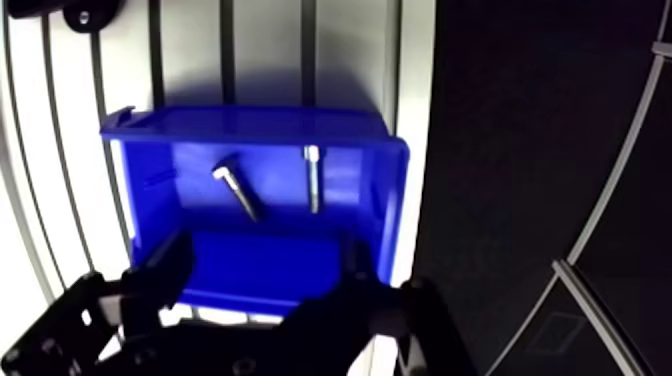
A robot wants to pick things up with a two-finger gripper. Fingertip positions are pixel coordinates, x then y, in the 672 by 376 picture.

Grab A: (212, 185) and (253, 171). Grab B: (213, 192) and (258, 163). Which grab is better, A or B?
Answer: A

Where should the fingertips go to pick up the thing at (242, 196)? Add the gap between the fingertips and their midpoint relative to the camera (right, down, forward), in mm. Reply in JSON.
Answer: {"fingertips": [[199, 188], [271, 177]], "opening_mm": 51, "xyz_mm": [-63, -10, 244]}

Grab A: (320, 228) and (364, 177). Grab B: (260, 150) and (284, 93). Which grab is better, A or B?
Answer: B

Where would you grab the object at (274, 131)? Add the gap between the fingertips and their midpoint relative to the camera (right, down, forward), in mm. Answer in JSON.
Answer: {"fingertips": [[250, 153], [277, 90]], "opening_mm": 37, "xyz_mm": [-35, -39, 192]}

